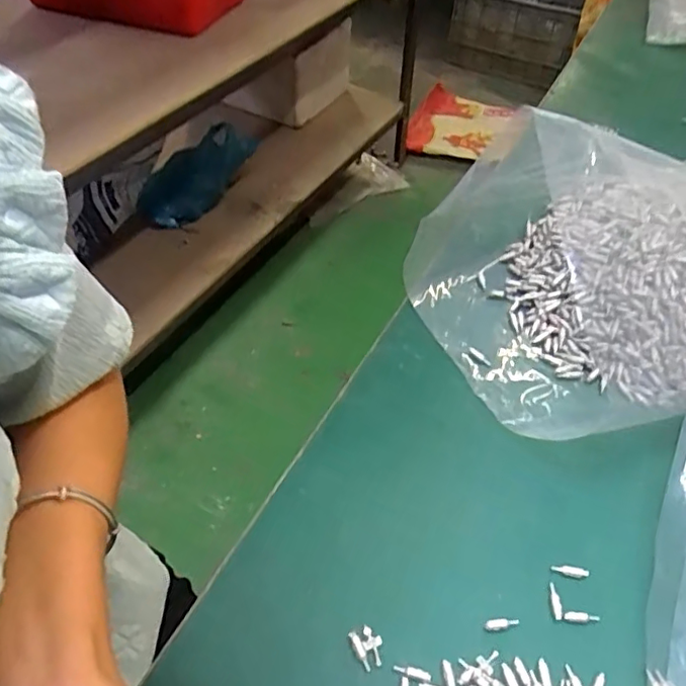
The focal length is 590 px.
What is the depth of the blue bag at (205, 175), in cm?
136.1
